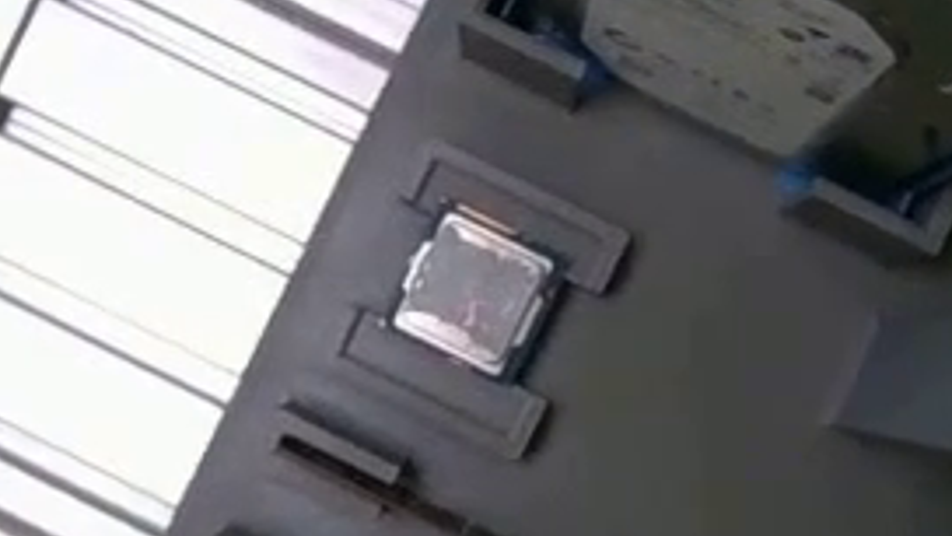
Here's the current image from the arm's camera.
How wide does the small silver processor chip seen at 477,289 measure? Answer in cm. 3.4 cm
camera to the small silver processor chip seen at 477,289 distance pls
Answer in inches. 13.7 in
